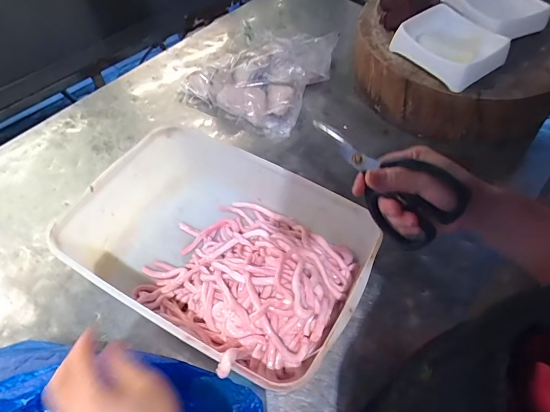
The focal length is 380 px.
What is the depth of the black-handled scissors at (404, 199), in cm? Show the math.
Opposite edges: (315, 120), (446, 225)
Actual size parallel to the image plane ≈ 17.2 cm
Size in the image = √((446 − 315)² + (225 − 120)²) = 168 px
Distance from the camera = focal length × actual size / size in the image = 380 × 17.2 / 168 = 38.9 cm
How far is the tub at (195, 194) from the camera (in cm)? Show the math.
Opposite edges: (94, 181), (347, 324)
Actual size parallel to the image plane ≈ 39.5 cm
Size in the image = √((347 − 94)² + (324 − 181)²) = 291 px
Distance from the camera = focal length × actual size / size in the image = 380 × 39.5 / 291 = 51.6 cm
